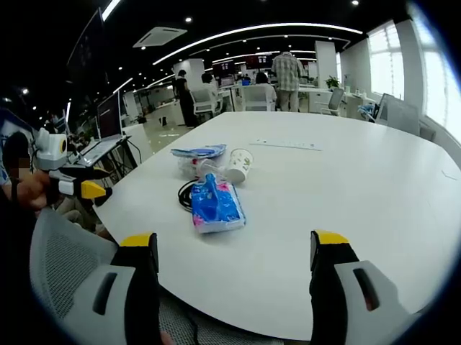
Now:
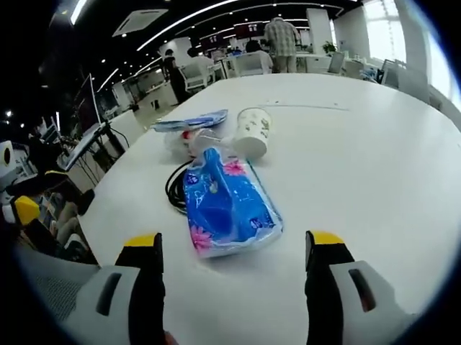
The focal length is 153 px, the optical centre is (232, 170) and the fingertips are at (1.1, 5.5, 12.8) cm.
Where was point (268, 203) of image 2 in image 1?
[239, 209]
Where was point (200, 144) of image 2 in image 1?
[204, 169]
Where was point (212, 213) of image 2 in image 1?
[206, 209]
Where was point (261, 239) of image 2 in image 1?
[231, 226]
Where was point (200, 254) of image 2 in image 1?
[198, 230]
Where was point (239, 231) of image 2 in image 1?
[220, 219]
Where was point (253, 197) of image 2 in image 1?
[230, 203]
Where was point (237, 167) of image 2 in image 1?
[225, 186]
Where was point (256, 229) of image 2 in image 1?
[230, 220]
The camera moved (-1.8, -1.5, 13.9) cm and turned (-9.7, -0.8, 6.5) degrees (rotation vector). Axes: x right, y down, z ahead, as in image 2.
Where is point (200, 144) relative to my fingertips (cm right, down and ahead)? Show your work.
Match in image 1: (204, 169)
Lens distortion: small
Without the rotation = (204, 169) rotated by (9.7, 0.8, -6.5) degrees = (204, 146)
Parallax in x = 204 - 200 = 4 px, too small to triangulate
Depth by eye ~ 27.3 cm
Right of the camera ~ -5.9 cm
Down from the camera ~ -4.8 cm
Offset = (right, down, depth) - fingertips = (-5.9, -4.8, 27.3) - (1.1, 5.5, 12.8) = (-7.0, -10.3, 14.5) cm
Between the fingers? no
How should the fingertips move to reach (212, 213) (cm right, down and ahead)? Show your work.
Match in image 1: (206, 209)
Lens distortion: small
Without the rotation = (206, 209) rotated by (9.7, 0.8, -6.5) degrees = (212, 185)
Parallax in y = 185 - 213 = -28 px
Pixels from centre = 185 - 170 = 15 px
Depth = (focal length * move down - pixels from centre * move ahead) / parallax = (153 * (-1.5) - 15 * 13.9) / (-28) = (-229.5 - 208.5) / (-28) = -438 / (-28) = 15.6 cm
Right of the camera ~ -2.1 cm
Down from the camera ~ 4.7 cm
Offset = (right, down, depth) - fingertips = (-2.1, 4.7, 15.6) - (1.1, 5.5, 12.8) = (-3.2, -0.8, 2.8) cm
Between the fingers? no
